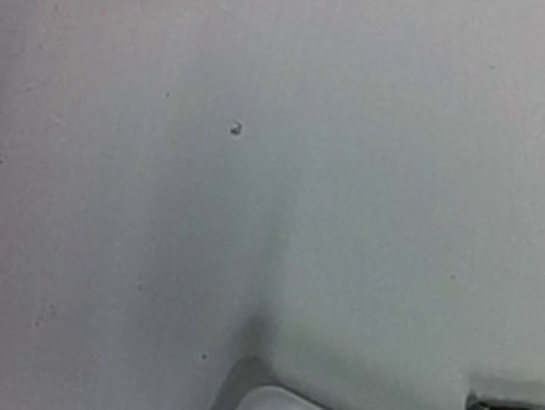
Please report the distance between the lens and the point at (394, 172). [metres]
about 0.249 metres

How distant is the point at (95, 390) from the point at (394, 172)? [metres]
about 0.129 metres

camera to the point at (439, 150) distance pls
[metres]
about 0.257 metres

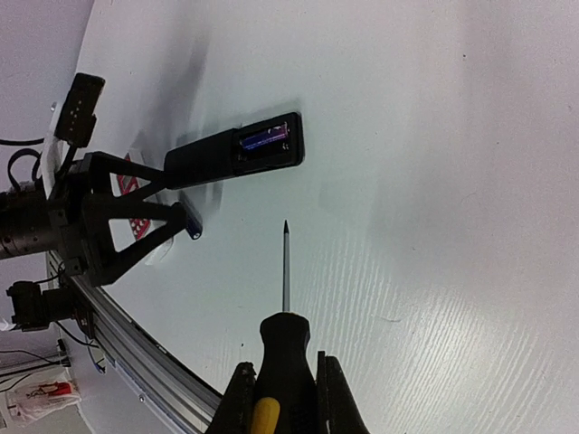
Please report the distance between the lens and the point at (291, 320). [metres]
about 0.102 metres

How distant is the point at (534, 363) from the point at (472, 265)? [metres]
about 0.073 metres

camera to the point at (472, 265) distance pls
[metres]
about 0.147 metres

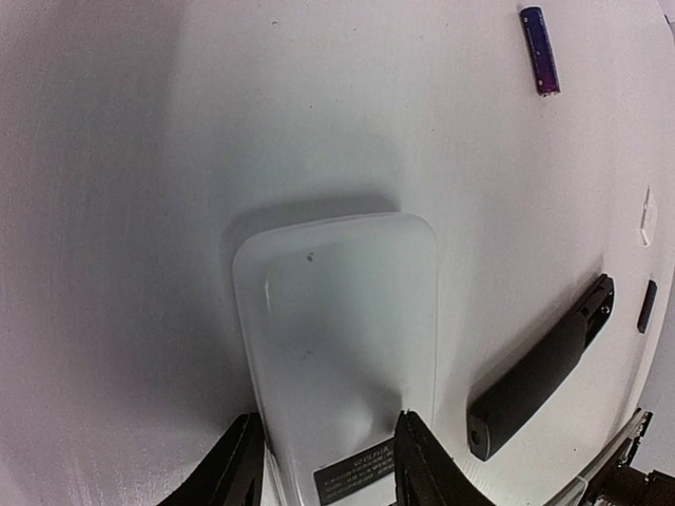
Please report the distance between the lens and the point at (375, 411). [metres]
about 0.093 metres

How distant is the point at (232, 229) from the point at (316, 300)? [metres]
about 0.027 metres

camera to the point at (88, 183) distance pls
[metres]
about 0.068 metres

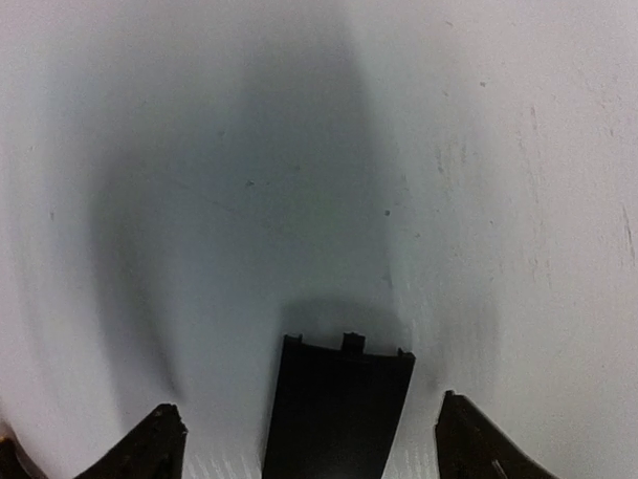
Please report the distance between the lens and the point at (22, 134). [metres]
about 0.098 metres

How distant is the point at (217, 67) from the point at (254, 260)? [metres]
about 0.061 metres

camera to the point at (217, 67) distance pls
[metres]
about 0.101 metres

